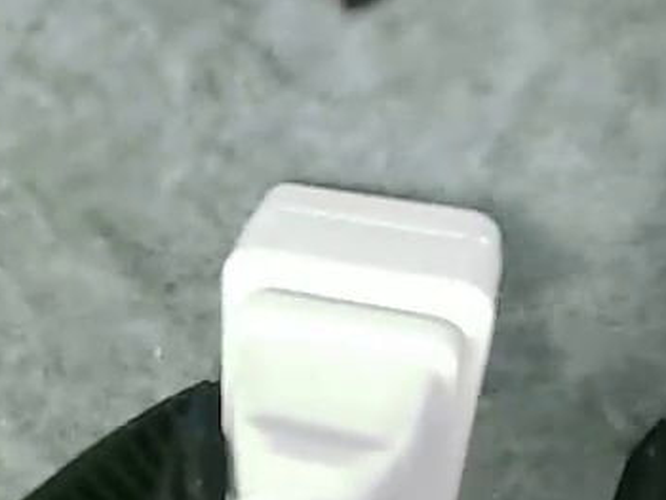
the surface at 488,394 or the loose plug at 360,369 in front: loose plug at 360,369
farther object (the surface at 61,396 | the surface at 328,57): surface at 61,396
camera-to-surface at 453,335 distance (cm): 10.1
the surface at 417,217 distance from viewpoint (cm): 10.9
the surface at 48,29 z distance from camera (cm): 10.4
the surface at 438,432 distance to camera (cm): 10.6
straight-line distance the surface at 48,29 to the surface at 328,57 (cm): 3.5
Euclidean distance the surface at 488,394 to the loose plug at 360,369 (cm): 3.3
